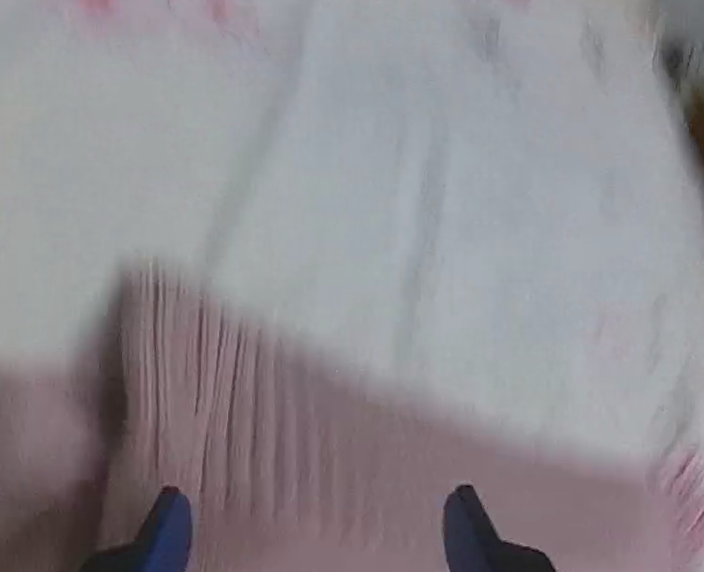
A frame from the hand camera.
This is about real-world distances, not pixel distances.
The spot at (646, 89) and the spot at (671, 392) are 21 inches apart.
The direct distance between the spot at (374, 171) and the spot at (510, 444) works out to 6 inches.
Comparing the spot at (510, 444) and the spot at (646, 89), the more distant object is the spot at (646, 89).
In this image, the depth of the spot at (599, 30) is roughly 27 inches.
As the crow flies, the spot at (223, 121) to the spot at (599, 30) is 27 inches.
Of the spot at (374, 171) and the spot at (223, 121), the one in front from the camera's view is the spot at (223, 121).
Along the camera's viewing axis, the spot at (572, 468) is 12 inches out.
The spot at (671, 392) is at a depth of 17 inches.
